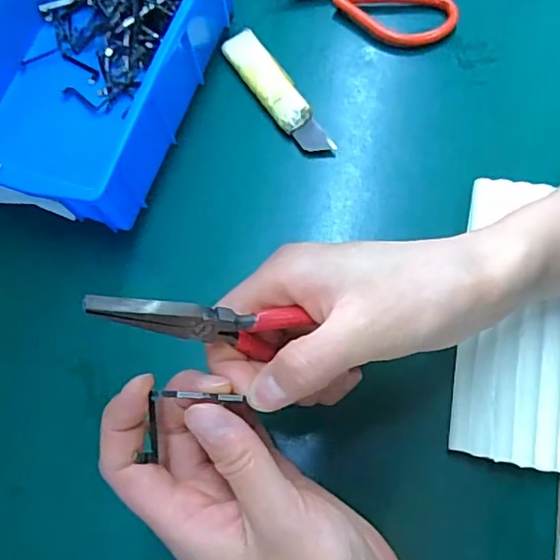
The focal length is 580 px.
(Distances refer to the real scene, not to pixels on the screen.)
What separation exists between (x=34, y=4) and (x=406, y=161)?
0.27m

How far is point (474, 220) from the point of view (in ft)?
1.15

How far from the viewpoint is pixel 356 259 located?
23.4cm

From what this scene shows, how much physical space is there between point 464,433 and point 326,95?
0.765ft

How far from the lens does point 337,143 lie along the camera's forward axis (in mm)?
381

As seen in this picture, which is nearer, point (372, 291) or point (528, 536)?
point (372, 291)

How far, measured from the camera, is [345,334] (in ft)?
0.72

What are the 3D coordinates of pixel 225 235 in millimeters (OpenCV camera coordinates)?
(-33, -28, 369)

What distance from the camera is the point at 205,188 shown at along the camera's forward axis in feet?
1.25

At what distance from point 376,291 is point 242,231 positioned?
158 millimetres

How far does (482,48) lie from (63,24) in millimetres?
286

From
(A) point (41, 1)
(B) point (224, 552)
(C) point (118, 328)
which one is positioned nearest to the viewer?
(B) point (224, 552)

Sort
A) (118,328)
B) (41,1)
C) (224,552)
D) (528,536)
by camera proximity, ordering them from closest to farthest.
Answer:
(224,552), (528,536), (118,328), (41,1)

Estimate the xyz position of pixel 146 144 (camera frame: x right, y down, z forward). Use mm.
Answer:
(-77, -78, 348)

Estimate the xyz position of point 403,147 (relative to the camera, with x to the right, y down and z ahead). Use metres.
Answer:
(0.081, -0.086, 0.378)

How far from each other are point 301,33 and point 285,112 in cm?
7.2

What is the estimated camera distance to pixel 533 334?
1.034 ft

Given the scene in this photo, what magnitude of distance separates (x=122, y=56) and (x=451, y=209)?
23.9 cm

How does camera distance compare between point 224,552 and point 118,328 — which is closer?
point 224,552

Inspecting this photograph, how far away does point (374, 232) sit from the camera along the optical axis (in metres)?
0.36

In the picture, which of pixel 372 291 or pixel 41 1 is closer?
pixel 372 291

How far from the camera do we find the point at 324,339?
0.725 ft

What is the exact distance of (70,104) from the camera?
39.7 cm
